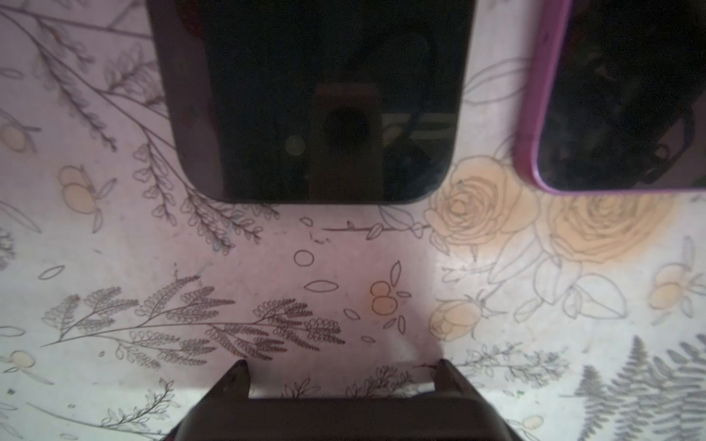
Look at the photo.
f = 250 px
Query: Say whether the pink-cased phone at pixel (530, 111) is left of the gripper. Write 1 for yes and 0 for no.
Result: 0
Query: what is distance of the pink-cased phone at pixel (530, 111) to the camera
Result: 64 mm
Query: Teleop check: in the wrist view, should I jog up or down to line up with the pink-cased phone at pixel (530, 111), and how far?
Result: 85 mm up
